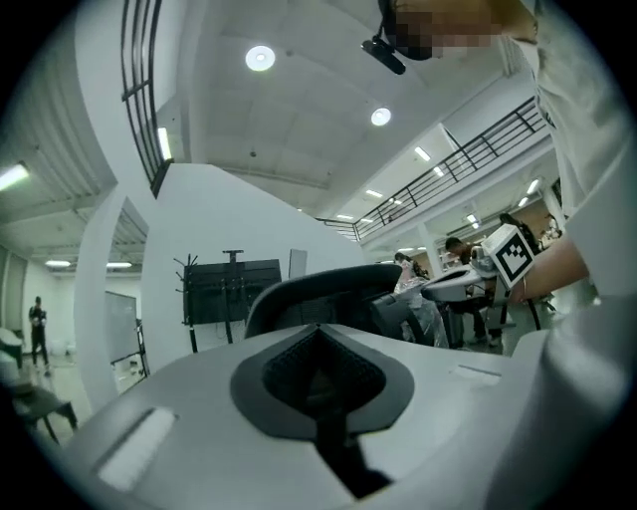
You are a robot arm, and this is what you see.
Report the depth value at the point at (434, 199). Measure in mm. 3170 mm
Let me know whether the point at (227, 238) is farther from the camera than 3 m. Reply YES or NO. NO
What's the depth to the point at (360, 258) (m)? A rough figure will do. 3.28 m
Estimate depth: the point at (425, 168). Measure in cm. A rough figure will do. 559 cm
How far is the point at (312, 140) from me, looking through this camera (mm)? 4659 mm
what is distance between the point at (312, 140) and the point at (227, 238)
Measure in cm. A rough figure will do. 473 cm
